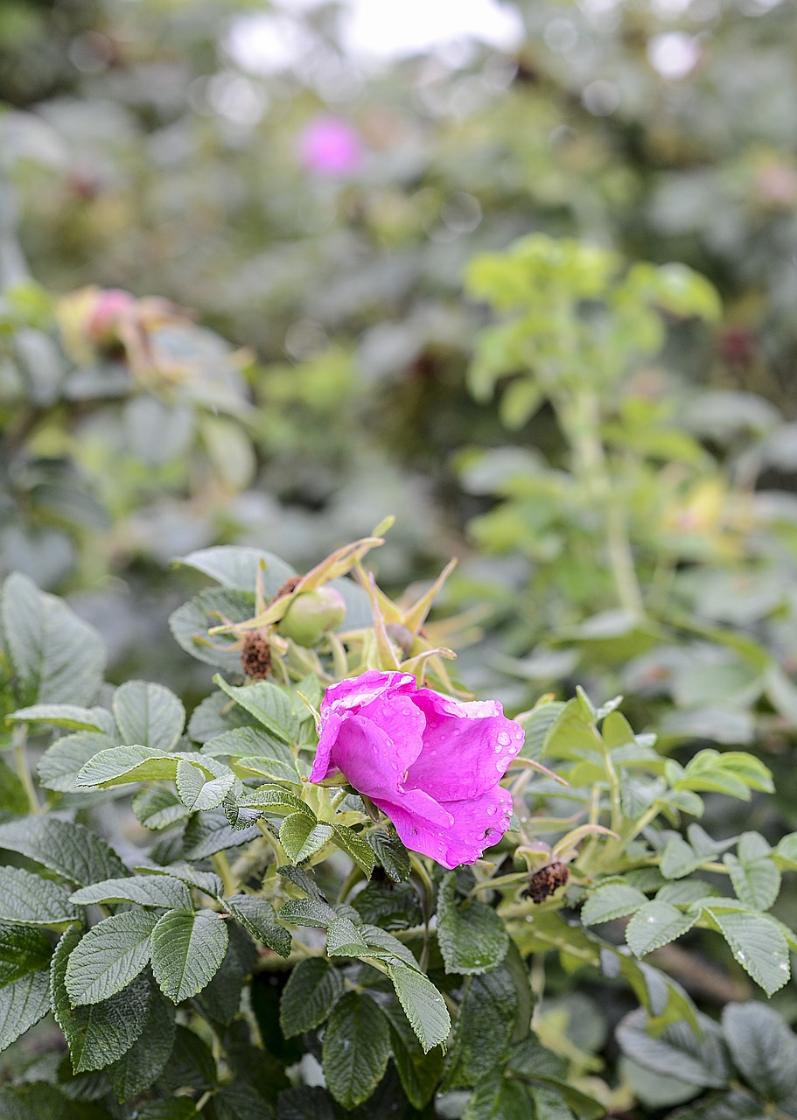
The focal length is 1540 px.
**I'm about to grab the green leaf at column 96, row 1019. How wide is it? No need to be exact.**
approximately 1 inch

**What depth does the camera see the thorny stem at column 603, row 494 at? No need to be exact.**
approximately 30 inches

**Work out how far the veined leaf at column 187, row 951 is from the camera's viewpoint. No need to be exact.**
approximately 14 inches

